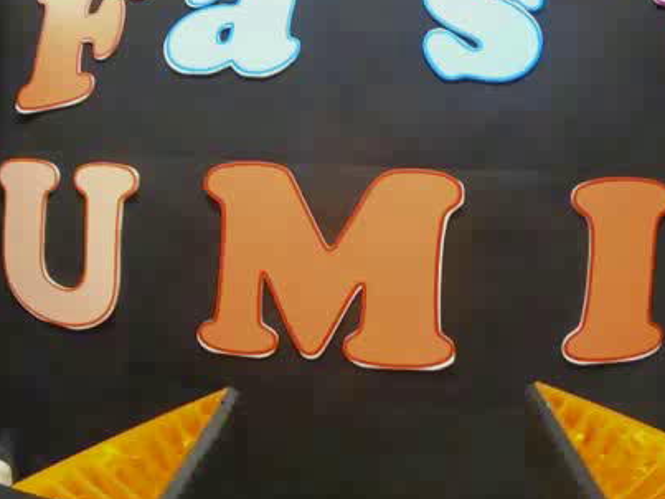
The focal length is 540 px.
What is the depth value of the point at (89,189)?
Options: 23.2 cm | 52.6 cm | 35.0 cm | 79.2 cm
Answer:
79.2 cm
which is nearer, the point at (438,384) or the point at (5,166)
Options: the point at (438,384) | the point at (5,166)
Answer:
the point at (438,384)
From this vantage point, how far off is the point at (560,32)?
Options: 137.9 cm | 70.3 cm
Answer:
70.3 cm
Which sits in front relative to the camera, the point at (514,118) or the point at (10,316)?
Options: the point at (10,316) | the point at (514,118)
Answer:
the point at (514,118)
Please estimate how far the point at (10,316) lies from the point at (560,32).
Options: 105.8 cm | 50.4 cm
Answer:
105.8 cm
